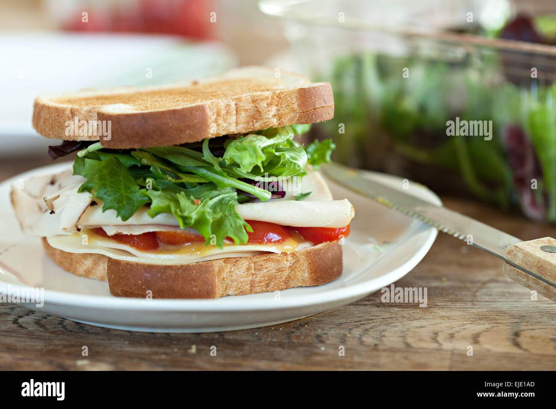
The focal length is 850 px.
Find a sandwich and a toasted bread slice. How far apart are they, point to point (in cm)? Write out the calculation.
Sandwich: pixel (188, 186), depth ≈ 34.1 cm
Toasted bread slice: pixel (186, 109), depth ≈ 31.9 cm
Gap in the image plane ≈ 2.9 cm
Depth gap = 34.1 - 31.9 = 2.2 cm
Total distance = √(gap in the image plane² + depth gap²) = √(2.9² + 2.2²) = 3.6 cm
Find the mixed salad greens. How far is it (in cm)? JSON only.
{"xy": [198, 178], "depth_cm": 33.6}
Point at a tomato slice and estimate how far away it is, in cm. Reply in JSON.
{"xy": [133, 240], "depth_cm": 33.7}
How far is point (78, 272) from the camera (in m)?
0.355
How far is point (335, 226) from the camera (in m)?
0.346
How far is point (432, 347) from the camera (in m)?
0.306
